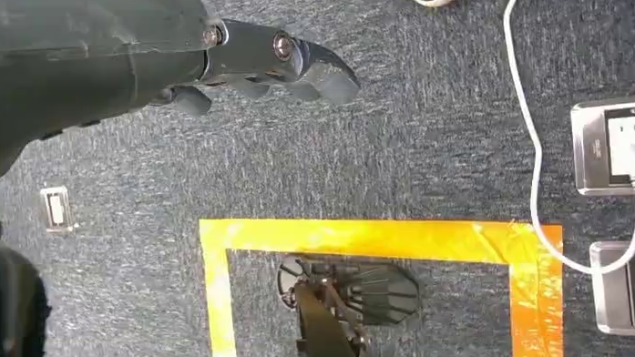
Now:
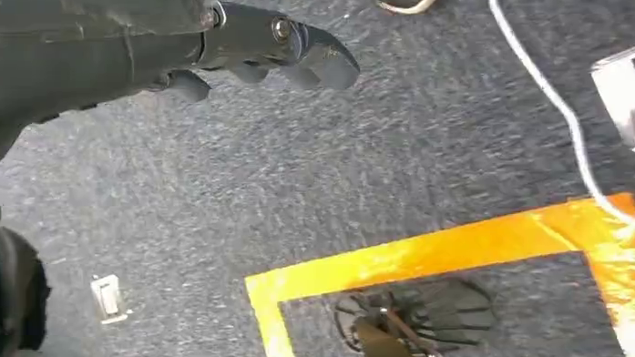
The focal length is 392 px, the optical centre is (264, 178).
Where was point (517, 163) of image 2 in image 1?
[478, 177]
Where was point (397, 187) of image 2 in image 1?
[365, 171]
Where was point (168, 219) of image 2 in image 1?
[131, 146]
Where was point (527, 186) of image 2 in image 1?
[481, 200]
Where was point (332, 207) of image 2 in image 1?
[298, 174]
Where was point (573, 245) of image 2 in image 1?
[501, 259]
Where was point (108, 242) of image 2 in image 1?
[64, 153]
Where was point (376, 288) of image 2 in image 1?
[321, 257]
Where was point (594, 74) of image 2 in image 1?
[572, 114]
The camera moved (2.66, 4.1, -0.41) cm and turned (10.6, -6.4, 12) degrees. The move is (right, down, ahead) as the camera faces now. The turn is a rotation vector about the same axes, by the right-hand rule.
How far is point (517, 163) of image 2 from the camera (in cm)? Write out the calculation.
Match in image 1: (478, 177)
Lens distortion: small
With the camera's turn undone = (478, 177) rotated by (-10.6, 6.4, -12) degrees = (543, 199)
Parallax in y = 199 − 163 = 36 px
Pixels from centre = 199 − 178 = 21 px
Depth = (focal length × move down − pixels from centre × move ahead) ÷ parallax = (392 × 4.1 − 21 × (-0.41)) ÷ 36 = (1607.2 − (-8.61)) ÷ 36 = 1615.81 ÷ 36 = 44.9 cm
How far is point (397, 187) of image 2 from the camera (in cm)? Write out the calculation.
Match in image 1: (365, 171)
Lens distortion: small
With the camera's turn undone = (365, 171) rotated by (-10.6, 6.4, -12) degrees = (418, 218)
Parallax in y = 218 − 187 = 31 px
Pixels from centre = 218 − 178 = 40 px
Depth = (focal length × move down − pixels from centre × move ahead) ÷ parallax = (392 × 4.1 − 40 × (-0.41)) ÷ 31 = (1607.2 − (-16.4)) ÷ 31 = 1623.6 ÷ 31 = 52.4 cm
